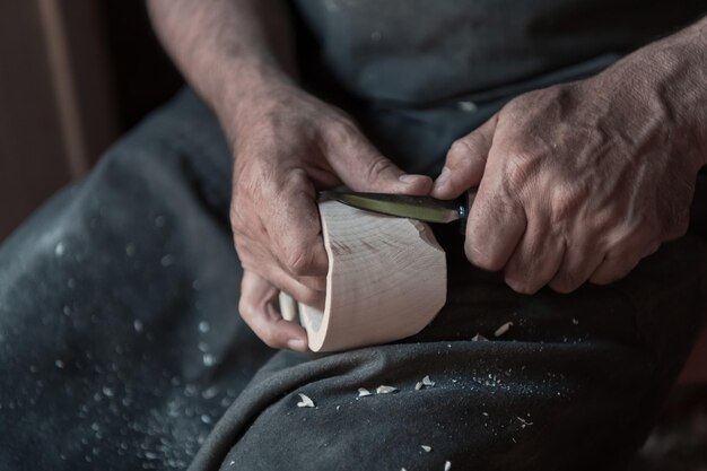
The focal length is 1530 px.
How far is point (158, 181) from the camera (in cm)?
96.2
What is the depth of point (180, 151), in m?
0.977
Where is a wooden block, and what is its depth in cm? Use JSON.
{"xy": [373, 280], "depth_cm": 76.5}
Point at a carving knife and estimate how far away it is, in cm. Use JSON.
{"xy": [407, 206], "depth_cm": 78.7}
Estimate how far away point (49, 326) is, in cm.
91.2
